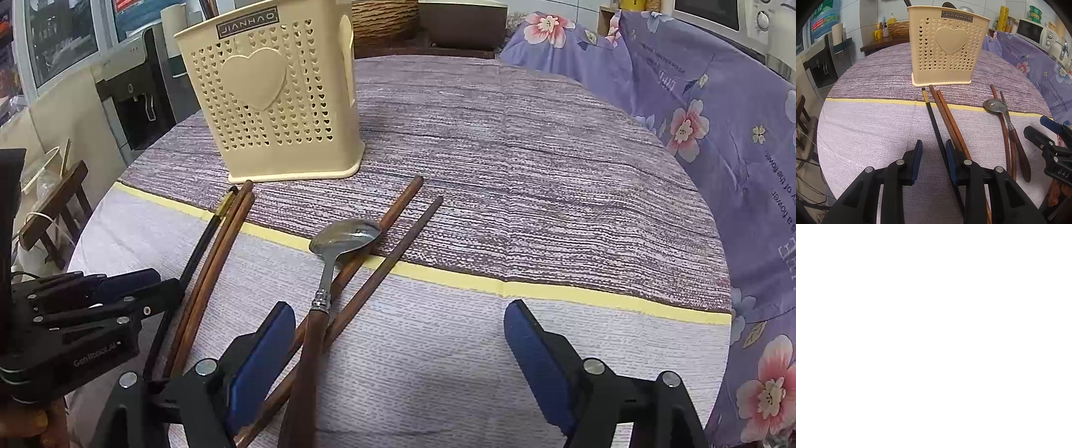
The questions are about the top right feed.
Q: which is deeper the point at (937, 62) or the wooden handle at (1021, 152)
A: the wooden handle at (1021, 152) B: the point at (937, 62)
A: B
Q: So how far is the purple striped cloth at (873, 120) from the black chopstick at (932, 118)?
A: 0.093 m B: 0.158 m
A: A
Q: Between the wooden handle at (1021, 152) and the cream perforated utensil holder at (946, 50), how far is it?
A: 0.203 m B: 0.103 m C: 0.795 m D: 0.402 m
A: A
Q: distance from the point at (890, 129) to the point at (955, 40)?
A: 0.174 m B: 0.068 m C: 0.109 m
A: A
Q: How far does the cream perforated utensil holder at (946, 50) lie from the point of view of this shot?
A: 0.280 m B: 0.154 m
A: B
Q: Could you estimate how far the black chopstick at (932, 118) is from the camera?
A: 0.594 m B: 0.304 m C: 0.156 m
A: C
Q: what is distance between the point at (953, 152) and the point at (969, 108)
A: 0.231 m B: 1.052 m C: 0.493 m D: 0.108 m
A: D
